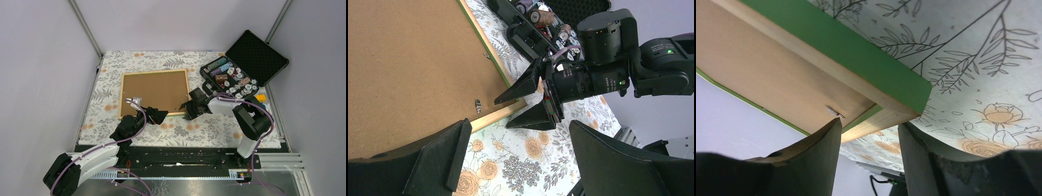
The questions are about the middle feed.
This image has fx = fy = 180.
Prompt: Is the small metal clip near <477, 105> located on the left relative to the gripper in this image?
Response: yes

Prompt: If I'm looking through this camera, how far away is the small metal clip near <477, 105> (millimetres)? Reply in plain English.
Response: The camera is 287 millimetres from the small metal clip near <477, 105>.

